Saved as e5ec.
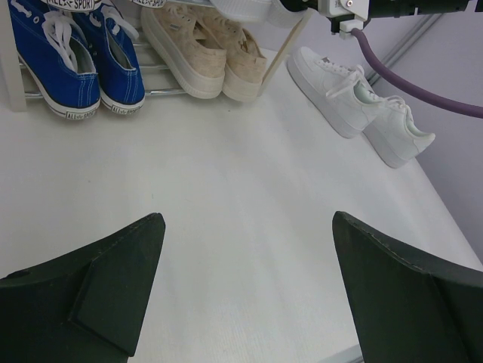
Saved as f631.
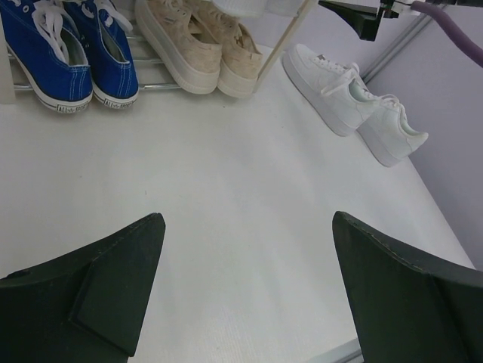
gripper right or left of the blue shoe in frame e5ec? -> Right
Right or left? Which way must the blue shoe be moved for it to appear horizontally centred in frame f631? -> Right
